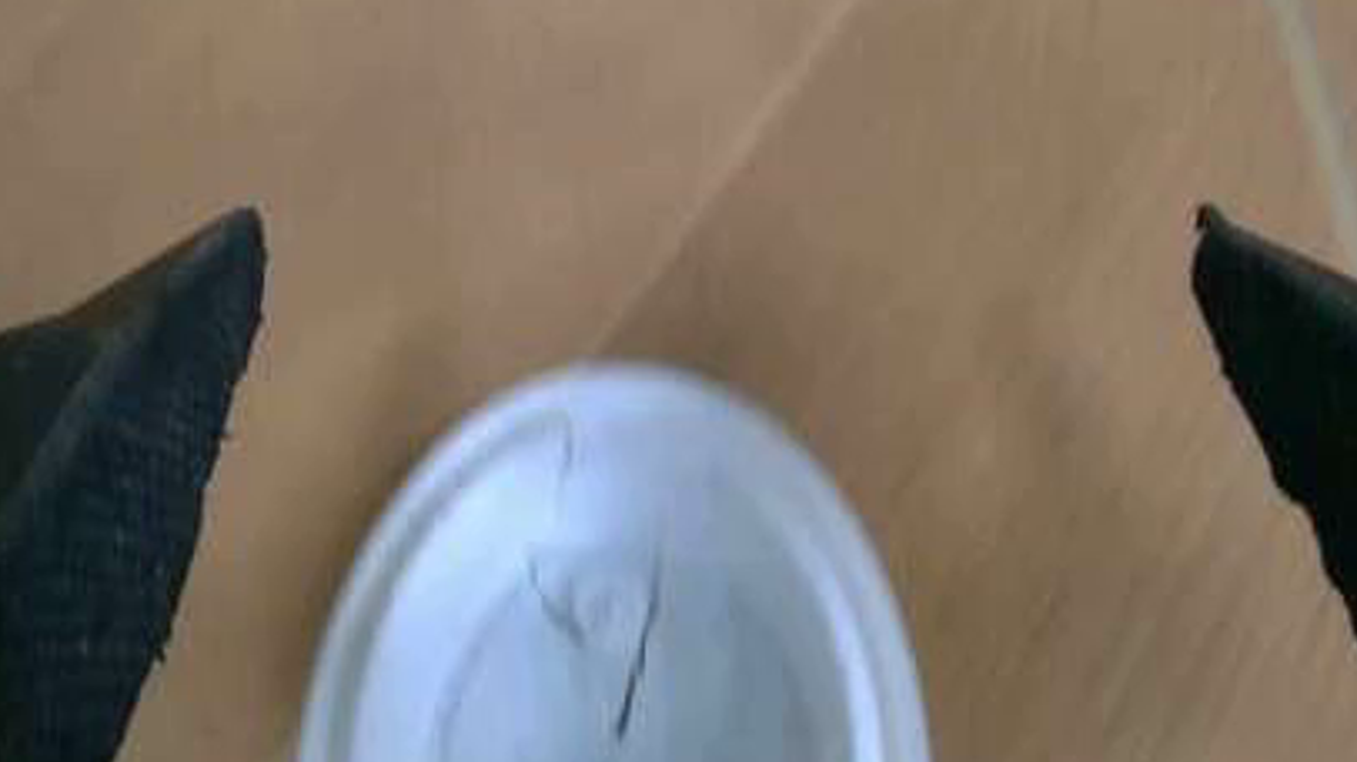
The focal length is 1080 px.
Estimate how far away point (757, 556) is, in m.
0.189
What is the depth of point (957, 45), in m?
0.233
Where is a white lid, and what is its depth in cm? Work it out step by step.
Position in the image: (616, 720)
Endpoints: (322, 658), (910, 658)
Size in pixels = 910 - 322 = 588 px
Actual size ≈ 10.0 cm
Depth = focal length · actual size / size in pixels = 1080 · 10.0 / 588 = 18.4 cm
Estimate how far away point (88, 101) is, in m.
0.251
